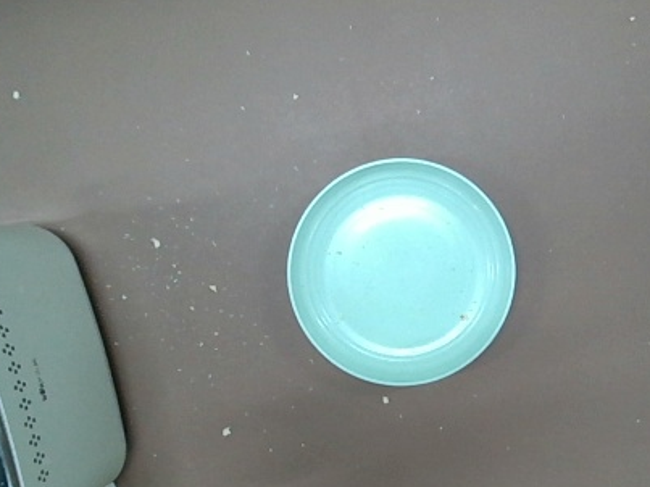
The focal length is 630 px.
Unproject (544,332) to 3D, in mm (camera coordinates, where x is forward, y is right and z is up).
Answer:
(547, 199, -81)

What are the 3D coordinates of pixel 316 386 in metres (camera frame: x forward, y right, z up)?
(0.569, -0.007, -0.131)

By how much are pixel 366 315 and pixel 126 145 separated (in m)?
0.259

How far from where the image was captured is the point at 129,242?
1.911 feet

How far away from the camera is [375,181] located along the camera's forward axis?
54.7cm

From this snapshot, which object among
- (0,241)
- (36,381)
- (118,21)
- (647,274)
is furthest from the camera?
(118,21)

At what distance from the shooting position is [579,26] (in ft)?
1.765

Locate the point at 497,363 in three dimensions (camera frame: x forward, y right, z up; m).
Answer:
(0.552, 0.158, -0.110)

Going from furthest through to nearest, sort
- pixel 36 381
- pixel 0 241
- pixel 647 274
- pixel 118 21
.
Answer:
pixel 118 21, pixel 647 274, pixel 0 241, pixel 36 381

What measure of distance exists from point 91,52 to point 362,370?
36.5 centimetres

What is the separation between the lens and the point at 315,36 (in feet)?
1.840

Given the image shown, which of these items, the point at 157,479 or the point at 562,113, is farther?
the point at 157,479

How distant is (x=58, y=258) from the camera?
0.551 metres

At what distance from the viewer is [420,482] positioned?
561mm

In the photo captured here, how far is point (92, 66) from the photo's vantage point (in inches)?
22.87

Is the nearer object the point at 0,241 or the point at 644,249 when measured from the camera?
the point at 0,241

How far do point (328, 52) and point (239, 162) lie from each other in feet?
0.403

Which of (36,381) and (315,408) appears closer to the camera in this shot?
(36,381)

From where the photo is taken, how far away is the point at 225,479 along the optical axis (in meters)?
0.580

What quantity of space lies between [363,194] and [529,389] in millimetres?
233

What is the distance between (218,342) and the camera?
1.894 feet

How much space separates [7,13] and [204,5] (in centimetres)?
17.1

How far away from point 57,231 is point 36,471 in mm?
229
